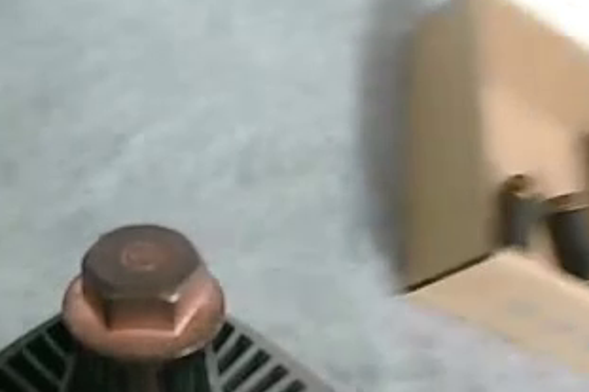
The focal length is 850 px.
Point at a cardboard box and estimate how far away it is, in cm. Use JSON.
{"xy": [508, 97], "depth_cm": 46.7}
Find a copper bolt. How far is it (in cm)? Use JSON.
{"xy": [146, 302], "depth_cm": 11.3}
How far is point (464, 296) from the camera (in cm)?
35.8
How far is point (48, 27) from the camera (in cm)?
32.8
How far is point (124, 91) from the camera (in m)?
0.33
